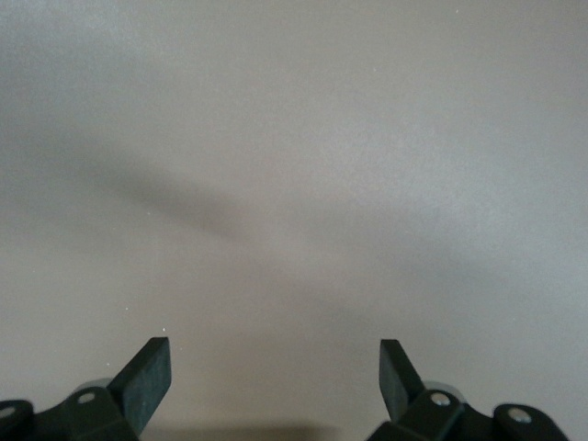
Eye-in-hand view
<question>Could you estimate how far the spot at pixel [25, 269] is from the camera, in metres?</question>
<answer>Depth: 0.278 metres.</answer>
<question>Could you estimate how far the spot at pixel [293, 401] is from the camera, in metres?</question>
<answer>Depth: 0.344 metres.</answer>
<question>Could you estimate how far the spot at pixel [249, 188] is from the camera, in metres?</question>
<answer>Depth: 0.283 metres.</answer>
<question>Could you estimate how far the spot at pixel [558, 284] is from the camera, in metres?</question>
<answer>Depth: 0.345 metres.</answer>
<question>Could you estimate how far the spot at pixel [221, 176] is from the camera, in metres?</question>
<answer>Depth: 0.278 metres.</answer>
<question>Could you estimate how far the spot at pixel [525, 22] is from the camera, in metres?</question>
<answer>Depth: 0.273 metres.</answer>
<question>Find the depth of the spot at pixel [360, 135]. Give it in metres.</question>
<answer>0.282 metres or so.</answer>
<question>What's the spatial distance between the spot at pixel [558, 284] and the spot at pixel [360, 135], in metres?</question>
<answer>Estimated: 0.250 metres.</answer>
